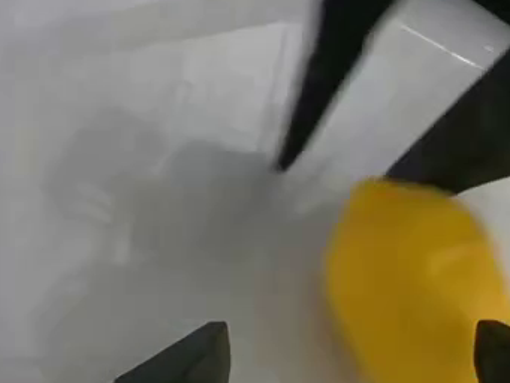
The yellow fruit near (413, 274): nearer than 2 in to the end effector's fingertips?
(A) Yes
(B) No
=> A
